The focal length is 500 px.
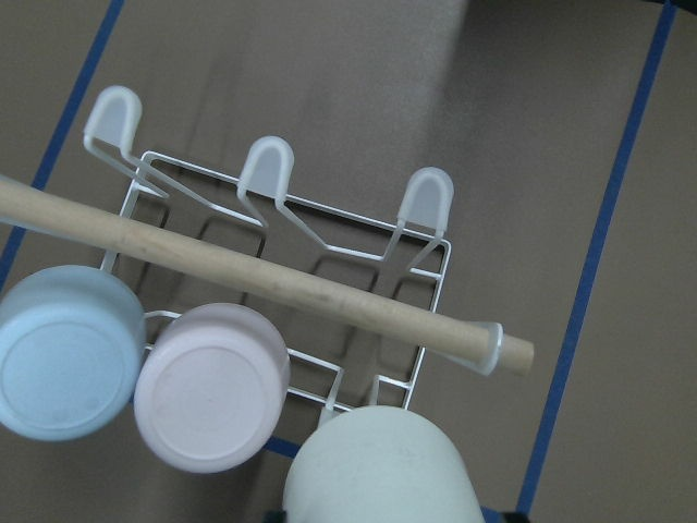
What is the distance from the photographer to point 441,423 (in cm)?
35.2

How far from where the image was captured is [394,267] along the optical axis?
1.191ft

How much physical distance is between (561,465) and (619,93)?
0.278m

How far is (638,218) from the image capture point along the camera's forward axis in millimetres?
371

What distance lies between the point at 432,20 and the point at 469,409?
0.291 meters

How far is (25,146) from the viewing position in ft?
1.208

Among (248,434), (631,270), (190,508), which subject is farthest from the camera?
(631,270)

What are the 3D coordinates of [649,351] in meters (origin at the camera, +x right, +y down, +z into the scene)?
(0.214, 0.065, 0.359)

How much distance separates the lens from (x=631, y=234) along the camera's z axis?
0.369 meters

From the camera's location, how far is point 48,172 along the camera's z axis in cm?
36.6

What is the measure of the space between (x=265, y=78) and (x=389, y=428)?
298 millimetres

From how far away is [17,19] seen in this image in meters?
0.379

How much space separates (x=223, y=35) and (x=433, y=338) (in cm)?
30.6

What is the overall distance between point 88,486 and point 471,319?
28.8cm

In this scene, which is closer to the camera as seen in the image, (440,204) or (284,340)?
(440,204)

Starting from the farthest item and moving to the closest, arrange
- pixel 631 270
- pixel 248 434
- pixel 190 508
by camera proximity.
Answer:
pixel 631 270 → pixel 190 508 → pixel 248 434

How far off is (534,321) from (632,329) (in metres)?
0.071

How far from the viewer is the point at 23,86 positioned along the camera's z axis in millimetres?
373

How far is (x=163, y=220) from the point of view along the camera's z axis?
36.3 centimetres

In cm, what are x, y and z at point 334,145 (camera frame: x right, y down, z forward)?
(-1.1, -8.5, 37.3)

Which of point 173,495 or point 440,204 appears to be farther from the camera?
point 173,495

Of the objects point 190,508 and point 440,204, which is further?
point 190,508

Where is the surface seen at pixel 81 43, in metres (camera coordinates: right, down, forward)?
(-0.202, -0.163, 0.378)
